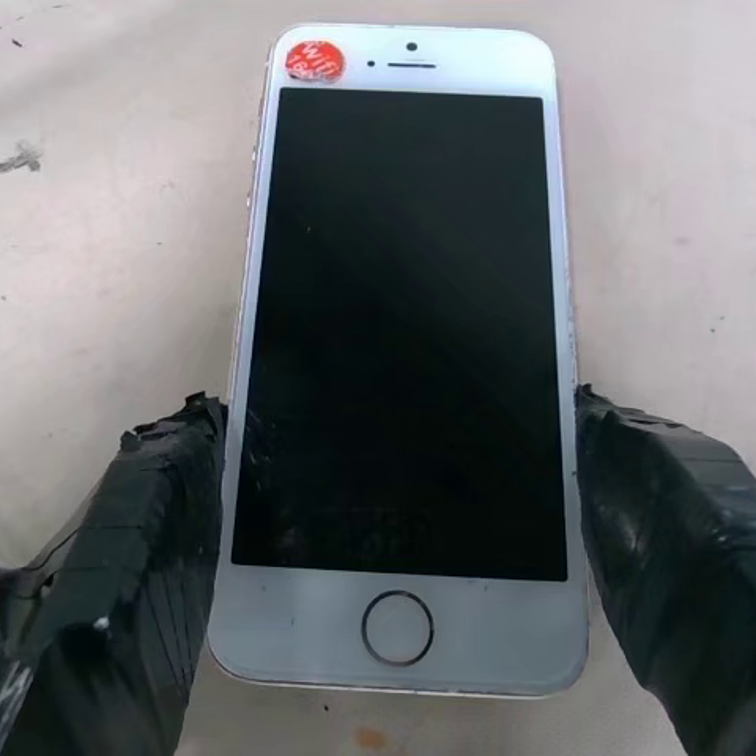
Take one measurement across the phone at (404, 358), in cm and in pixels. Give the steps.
Actual span ≈ 5.5 cm
Opposite edges: (233, 350), (575, 367)
Span in pixels = √((575 - 233)² + (367 - 350)²) = 342 px
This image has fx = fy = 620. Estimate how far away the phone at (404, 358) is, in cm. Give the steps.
Depth = focal length · actual span / span in pixels = 620 · 5.5 / 342 = 10.0 cm
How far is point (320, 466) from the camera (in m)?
0.094
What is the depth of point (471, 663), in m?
0.088
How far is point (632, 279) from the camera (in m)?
0.112
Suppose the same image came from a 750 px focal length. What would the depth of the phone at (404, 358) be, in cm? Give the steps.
Depth = focal length · actual span / span in pixels = 750 · 5.5 / 342 = 12.1 cm
